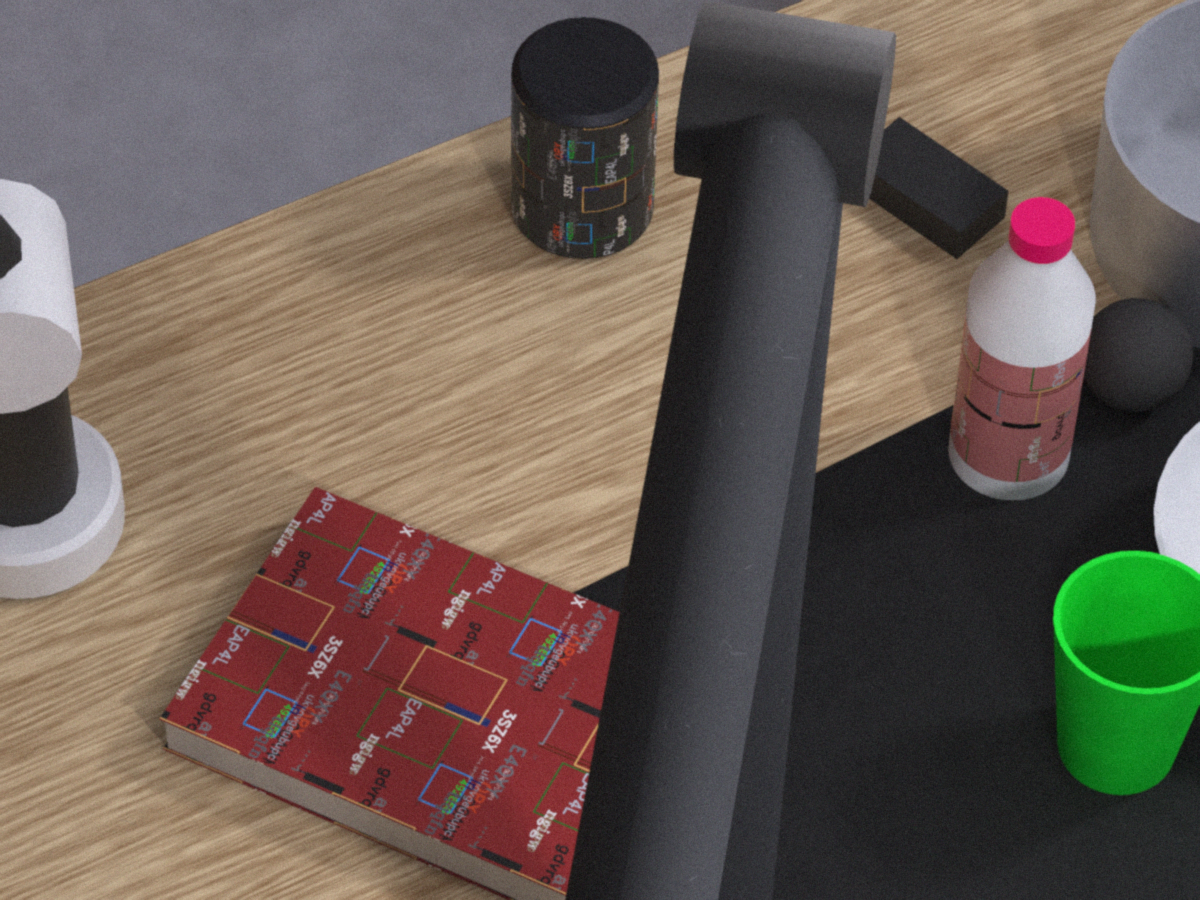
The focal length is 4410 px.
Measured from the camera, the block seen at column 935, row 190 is 227 cm away.
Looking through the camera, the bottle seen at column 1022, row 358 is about 209 cm away.
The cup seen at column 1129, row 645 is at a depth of 208 cm.
